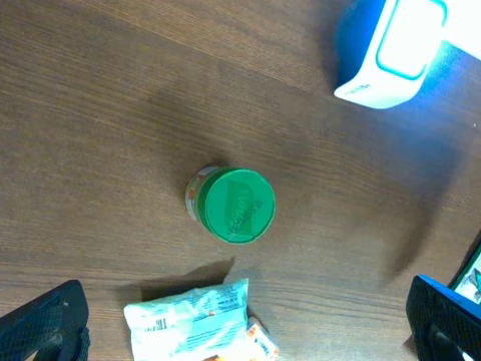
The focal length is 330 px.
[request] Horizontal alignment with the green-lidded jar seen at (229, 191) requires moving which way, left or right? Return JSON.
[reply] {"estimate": "left"}
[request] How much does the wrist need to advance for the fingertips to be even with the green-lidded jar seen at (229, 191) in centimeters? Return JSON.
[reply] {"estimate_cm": 17.4}
